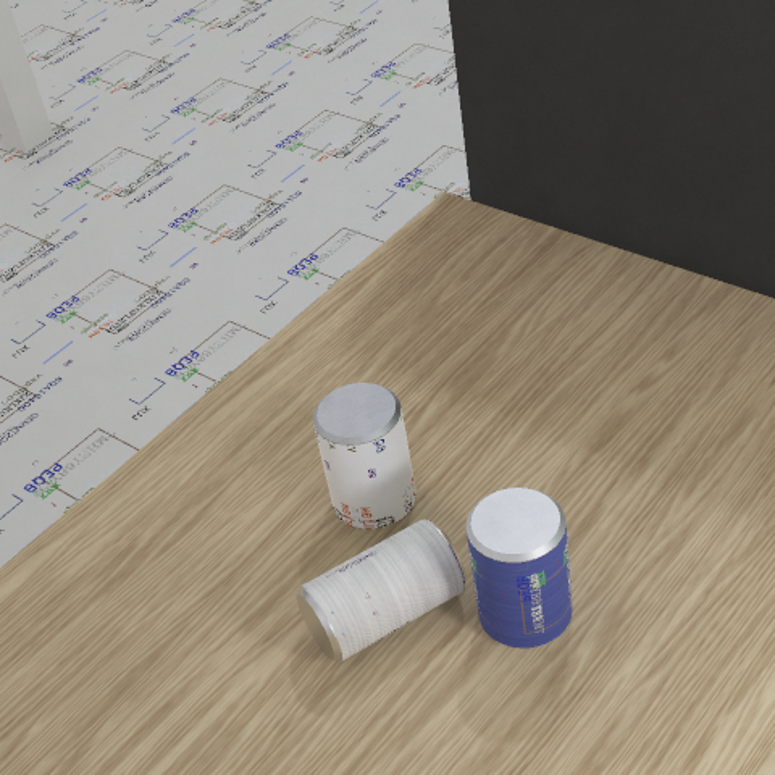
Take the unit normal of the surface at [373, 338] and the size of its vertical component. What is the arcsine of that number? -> 90°
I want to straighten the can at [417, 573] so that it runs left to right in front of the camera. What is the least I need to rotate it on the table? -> 31°
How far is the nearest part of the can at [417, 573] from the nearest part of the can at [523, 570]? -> 0.9 centimeters
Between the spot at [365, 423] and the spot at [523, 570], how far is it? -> 19.6 centimeters
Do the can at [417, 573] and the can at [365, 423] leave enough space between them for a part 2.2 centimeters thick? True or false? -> true
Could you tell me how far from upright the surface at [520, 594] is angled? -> 0°
